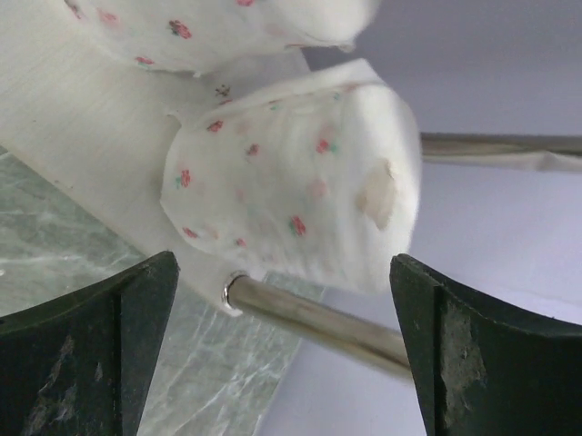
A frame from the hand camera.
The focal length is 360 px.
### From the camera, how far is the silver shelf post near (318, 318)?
Estimated at 224 mm.

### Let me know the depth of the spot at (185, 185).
Close to 196 mm.

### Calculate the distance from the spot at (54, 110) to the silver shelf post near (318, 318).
Best guess: 178 mm.

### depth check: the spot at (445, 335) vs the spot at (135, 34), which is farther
It would be the spot at (135, 34).

